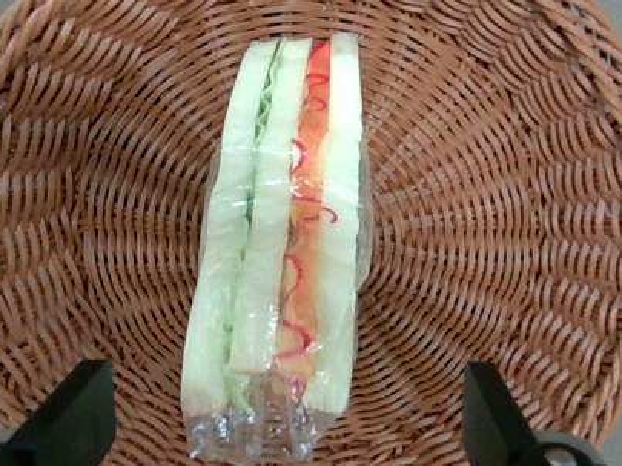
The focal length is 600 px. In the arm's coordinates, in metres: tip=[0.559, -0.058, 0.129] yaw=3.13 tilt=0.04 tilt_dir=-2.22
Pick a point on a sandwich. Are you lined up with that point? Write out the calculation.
Sandwich: at (281, 265)
Going straight down, the gripper lands at: (294, 364)
Gap right in the picture ≈ -0.003 m
Gap up in the picture ≈ 0.023 m
Picture right, in the arm's axes = (cos(yaw), sin(yaw)) = (cos(3.13), sin(3.13)) = (-1.000, 0.012)
Picture up, in the arm's axes = (-sin(yaw), cos(yaw)) = (-0.012, -1.000)
Move = gap right × picture right + gap up × picture up = -0.003 × (-1.000, 0.012) + 0.023 × (-0.012, -1.000) = (0.003, -0.023) m
Target = tip + move = (0.559, -0.058) + (0.003, -0.023) = (0.562, -0.081) m
Length of the move = √(0.003² + (-0.023)²) = 0.023 m
Lined up (within 0.02 m)? 0.023 ≥ 0.02, so no
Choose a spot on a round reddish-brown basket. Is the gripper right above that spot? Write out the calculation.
Round reddish-brown basket: at (533, 157)
Going straight down, the gripper lands at: (294, 364)
Gap right in the picture ≈ 0.107 m
Gap up in the picture ≈ 0.045 m
Picture right, in the arm's axes = (cos(yaw), sin(yaw)) = (cos(3.13), sin(3.13)) = (-1.000, 0.012)
Picture up, in the arm's axes = (-sin(yaw), cos(yaw)) = (-0.012, -1.000)
Move = gap right × picture right + gap up × picture up = 0.107 × (-1.000, 0.012) + 0.045 × (-0.012, -1.000) = (-0.108, -0.044) m
Target = tip + move = (0.559, -0.058) + (-0.108, -0.044) = (0.451, -0.102) m
Length of the move = √((-0.108)² + (-0.044)²) = 0.117 m
Lined up (within 0.02 m)? 0.117 ≥ 0.02, so no
